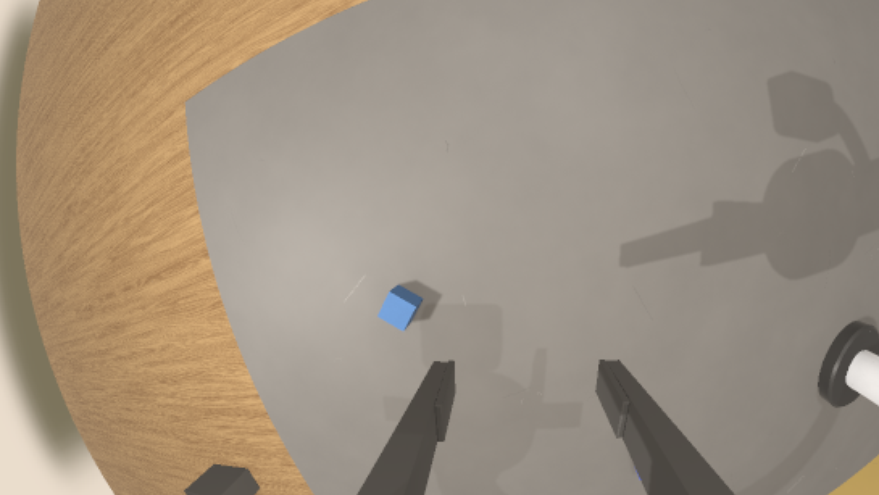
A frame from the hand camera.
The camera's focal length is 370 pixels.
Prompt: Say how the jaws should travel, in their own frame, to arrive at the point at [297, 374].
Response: 18.0 centimetres to the left, 8.5 centimetres down and 12.9 centimetres forward.

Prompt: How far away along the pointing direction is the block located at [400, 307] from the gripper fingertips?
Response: 10.6 centimetres.

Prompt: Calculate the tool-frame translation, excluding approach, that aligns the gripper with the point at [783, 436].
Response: 27.6 centimetres to the right and 16.6 centimetres down.

